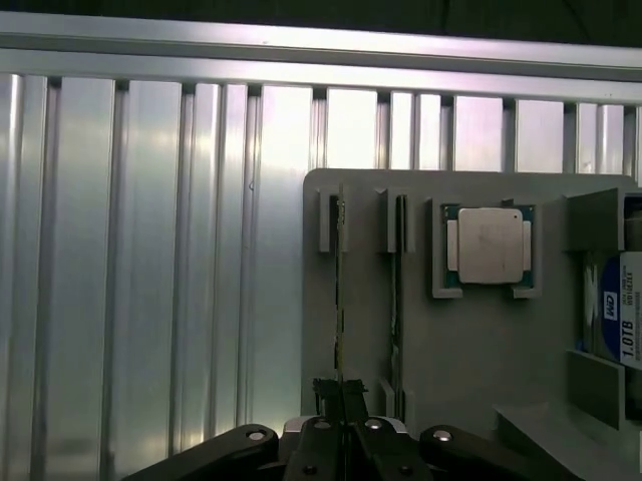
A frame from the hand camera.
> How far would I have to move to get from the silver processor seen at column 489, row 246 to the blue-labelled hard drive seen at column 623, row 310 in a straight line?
7.4 cm
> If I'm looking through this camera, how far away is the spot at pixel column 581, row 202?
22.7 cm
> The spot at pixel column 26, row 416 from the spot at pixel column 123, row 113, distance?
18.9 cm
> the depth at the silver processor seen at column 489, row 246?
22.2 cm
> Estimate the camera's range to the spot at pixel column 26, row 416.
22.9 cm
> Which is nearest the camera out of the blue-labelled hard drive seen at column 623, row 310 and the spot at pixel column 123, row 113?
the blue-labelled hard drive seen at column 623, row 310
